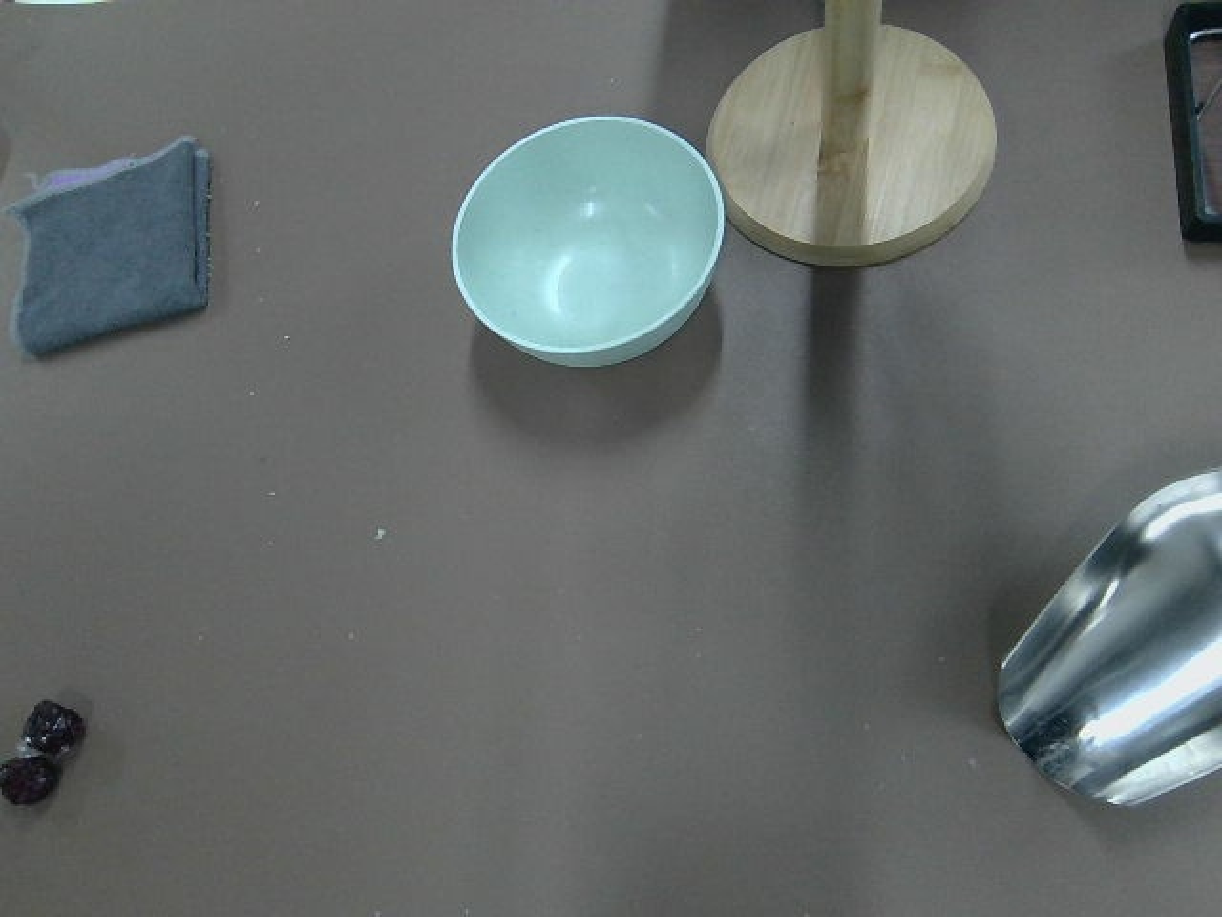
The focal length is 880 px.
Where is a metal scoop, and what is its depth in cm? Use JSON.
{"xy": [1110, 688], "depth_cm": 34.6}
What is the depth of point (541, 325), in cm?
45.8
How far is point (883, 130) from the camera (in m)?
0.462
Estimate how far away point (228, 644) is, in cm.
44.8
